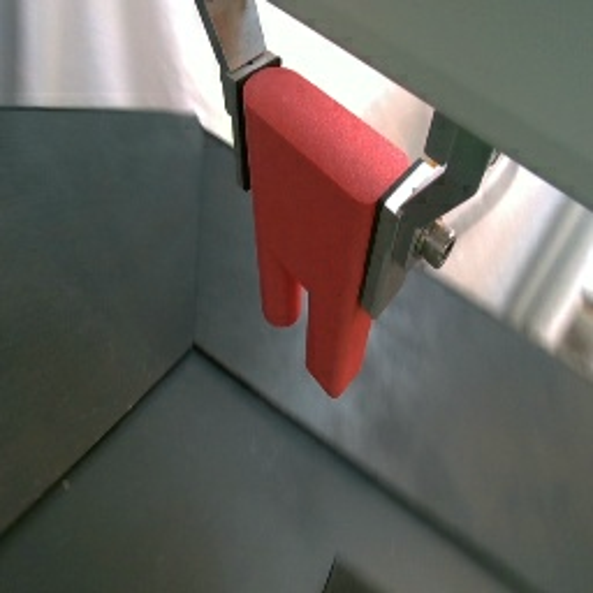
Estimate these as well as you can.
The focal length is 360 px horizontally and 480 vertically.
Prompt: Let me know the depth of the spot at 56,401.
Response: The spot at 56,401 sits 0.28 meters from the camera.

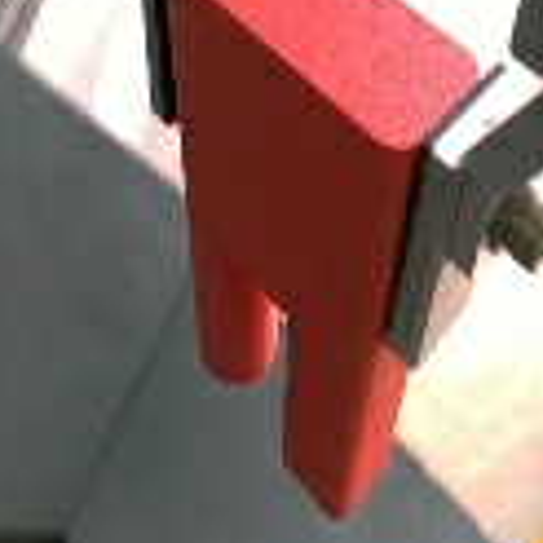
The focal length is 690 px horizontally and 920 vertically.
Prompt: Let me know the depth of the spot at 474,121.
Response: The spot at 474,121 sits 0.11 meters from the camera.

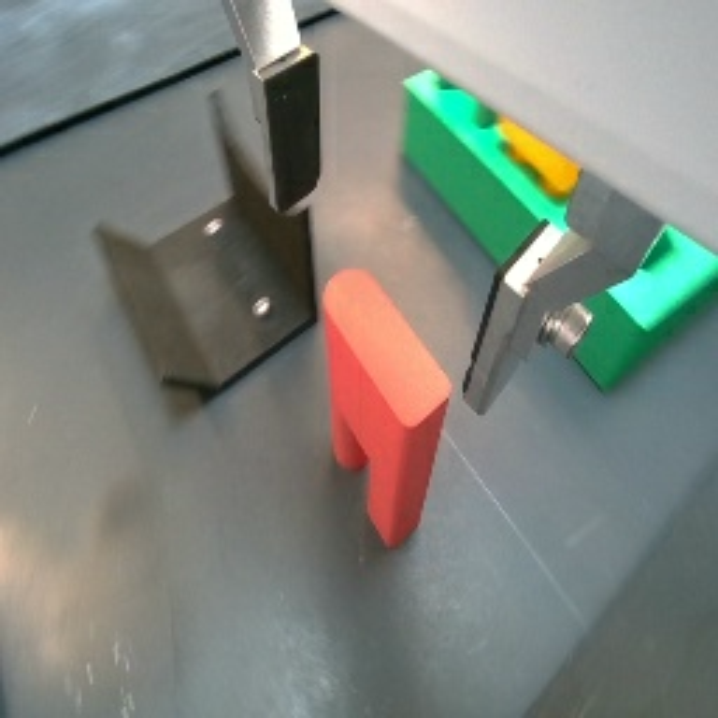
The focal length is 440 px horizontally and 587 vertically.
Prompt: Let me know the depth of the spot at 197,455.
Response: The spot at 197,455 sits 0.26 meters from the camera.

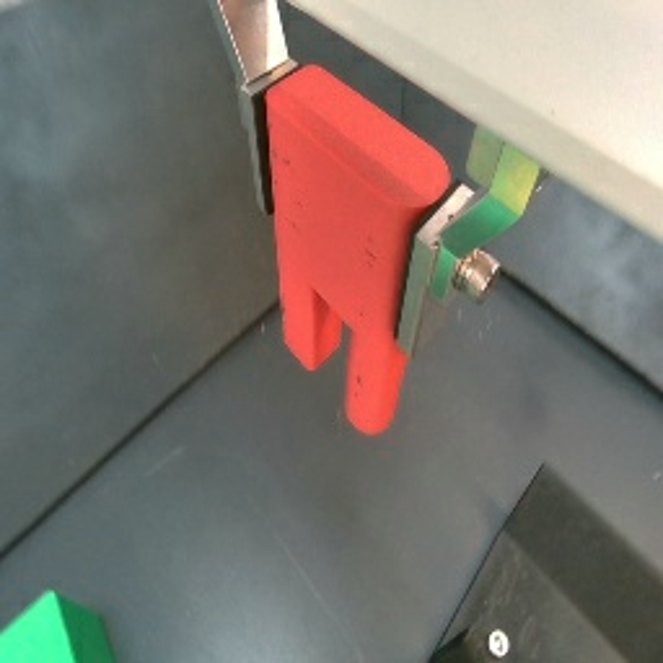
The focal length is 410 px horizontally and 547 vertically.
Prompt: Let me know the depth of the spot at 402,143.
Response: The spot at 402,143 sits 0.12 meters from the camera.

